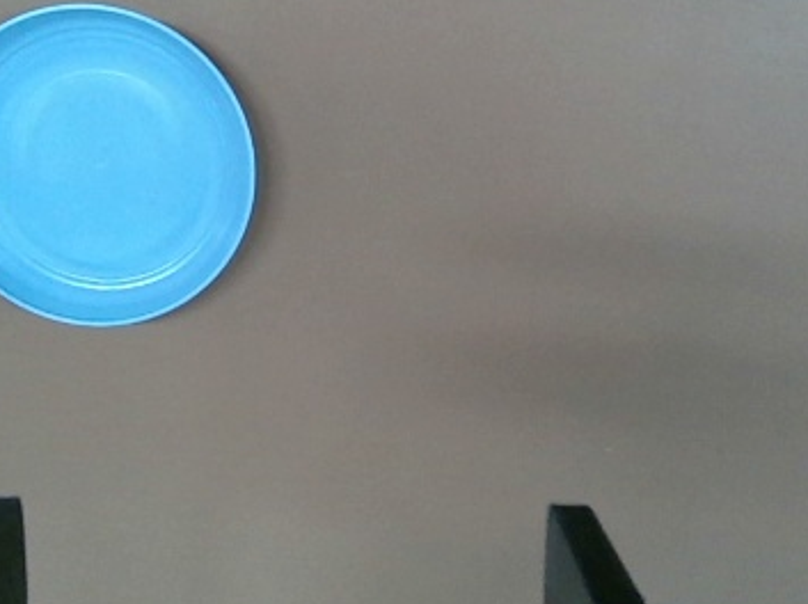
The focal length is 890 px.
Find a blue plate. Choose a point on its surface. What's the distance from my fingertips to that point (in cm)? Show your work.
Where the fingertips would meet: at (293, 520), depth ≈ 16.4 cm
Blue plate: at (88, 136), depth ≈ 54.9 cm
Ahead = object depth − fingertip depth = 54.9 − 16.4 = 38.5 cm
Right of the fingertips ≈ -15.2 cm
Down from the fingertips ≈ -9.8 cm
Distance = √(ahead² + right² + down²) = √(38.5² + (-15.2)² + (-9.8)²) = 42.5 cm
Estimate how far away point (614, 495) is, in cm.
61.0
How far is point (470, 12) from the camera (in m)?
0.542
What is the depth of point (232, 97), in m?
0.528
